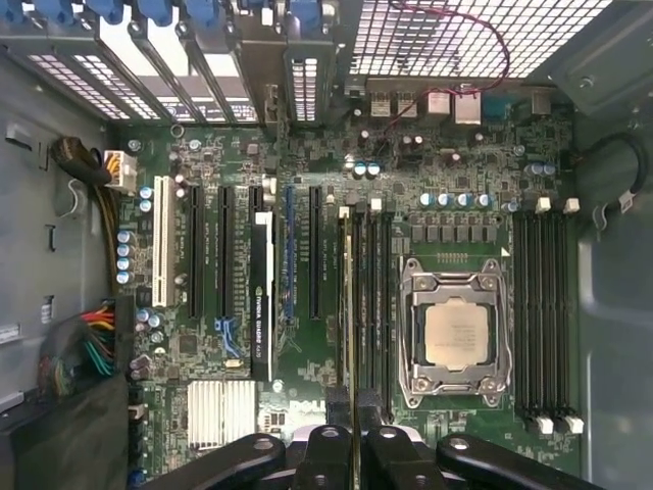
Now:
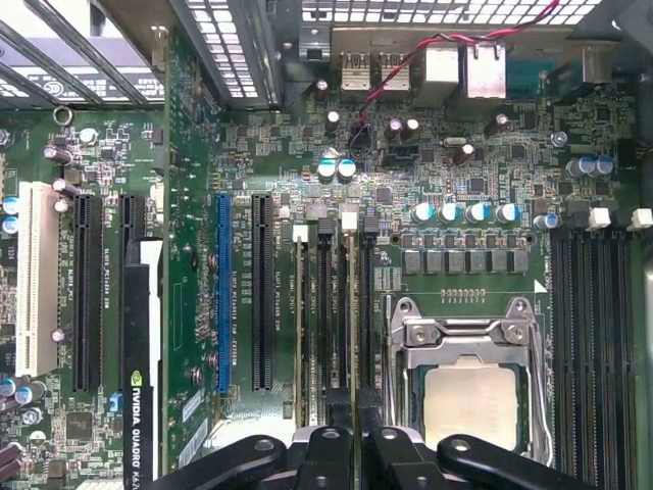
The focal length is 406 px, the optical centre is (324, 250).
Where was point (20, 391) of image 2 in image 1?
[152, 318]
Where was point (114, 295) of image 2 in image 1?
[211, 255]
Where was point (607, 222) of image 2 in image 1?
[548, 207]
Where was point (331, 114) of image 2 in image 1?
[363, 132]
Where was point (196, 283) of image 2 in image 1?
[283, 241]
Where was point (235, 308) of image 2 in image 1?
[295, 265]
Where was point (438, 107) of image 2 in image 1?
[435, 127]
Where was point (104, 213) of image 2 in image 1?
[205, 199]
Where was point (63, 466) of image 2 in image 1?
[178, 371]
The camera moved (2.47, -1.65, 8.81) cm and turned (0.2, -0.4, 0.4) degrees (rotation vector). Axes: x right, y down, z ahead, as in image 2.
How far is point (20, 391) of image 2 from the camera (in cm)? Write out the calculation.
Same point in image 1: (152, 318)
Lens distortion: small
Without the rotation = (152, 318) rotated by (-0.2, 0.4, -0.4) degrees = (156, 320)
Shift in x = 156 - 20 = 136 px
Pixels from centre = 156 - 324 = -168 px
Depth = (focal length × move right - pixels from centre × move ahead) / shift = (406 × 2.47 - (-168) × 8.81) / 136 = (1002.82 - (-1480.08)) / 136 = 2482.9 / 136 = 18.3 cm
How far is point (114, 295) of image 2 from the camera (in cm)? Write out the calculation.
Same point in image 1: (211, 255)
Lens distortion: small
Without the rotation = (211, 255) rotated by (-0.2, 0.4, -0.4) degrees = (214, 257)
Shift in x = 214 - 114 = 100 px
Pixels from centre = 214 - 324 = -110 px
Depth = (focal length × move right - pixels from centre × move ahead) / shift = (406 × 2.47 - (-110) × 8.81) / 100 = (1002.82 - (-969.1)) / 100 = 1971.92 / 100 = 19.7 cm
